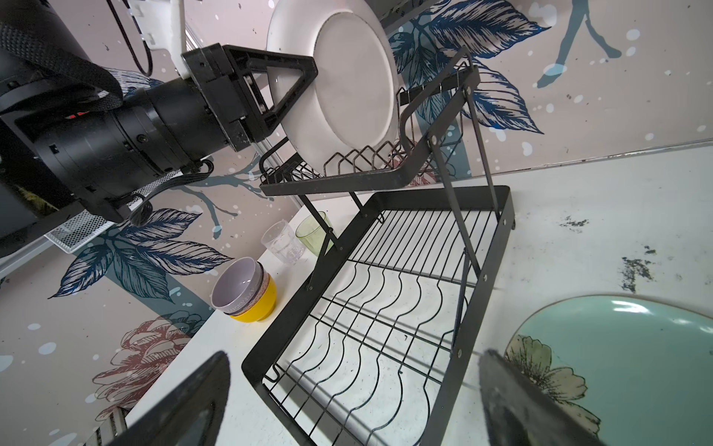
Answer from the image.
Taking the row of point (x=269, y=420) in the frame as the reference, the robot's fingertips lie above it.
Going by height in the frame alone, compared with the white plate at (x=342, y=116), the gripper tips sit lower.
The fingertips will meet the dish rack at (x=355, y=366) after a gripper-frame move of 0.002 m to the right, 0.249 m down and 0.170 m forward.
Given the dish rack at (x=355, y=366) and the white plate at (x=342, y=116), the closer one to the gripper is the white plate.
